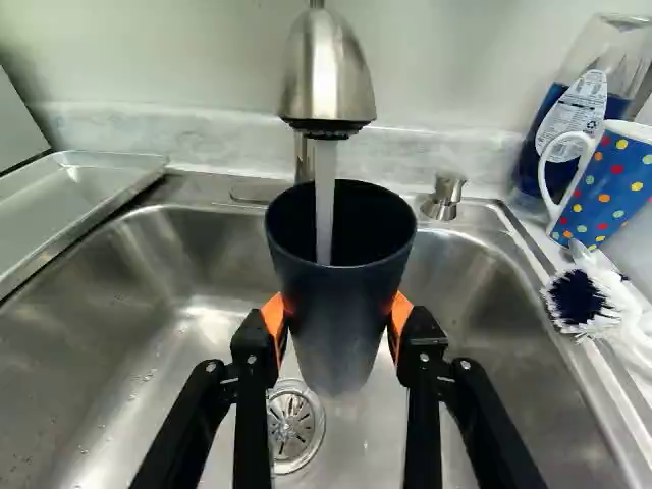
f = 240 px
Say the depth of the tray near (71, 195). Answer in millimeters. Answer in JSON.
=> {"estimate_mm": 380}
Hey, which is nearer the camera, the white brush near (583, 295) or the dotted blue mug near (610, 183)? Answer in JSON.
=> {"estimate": "white brush"}
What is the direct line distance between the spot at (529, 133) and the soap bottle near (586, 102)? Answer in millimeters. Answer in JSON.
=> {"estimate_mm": 77}
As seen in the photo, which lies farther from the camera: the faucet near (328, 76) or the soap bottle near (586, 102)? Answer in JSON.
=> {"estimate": "soap bottle"}
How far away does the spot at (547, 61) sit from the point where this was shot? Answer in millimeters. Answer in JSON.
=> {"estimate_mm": 326}
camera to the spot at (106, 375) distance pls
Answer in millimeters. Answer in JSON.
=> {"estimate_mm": 330}
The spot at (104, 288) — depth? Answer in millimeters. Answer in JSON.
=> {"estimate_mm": 320}
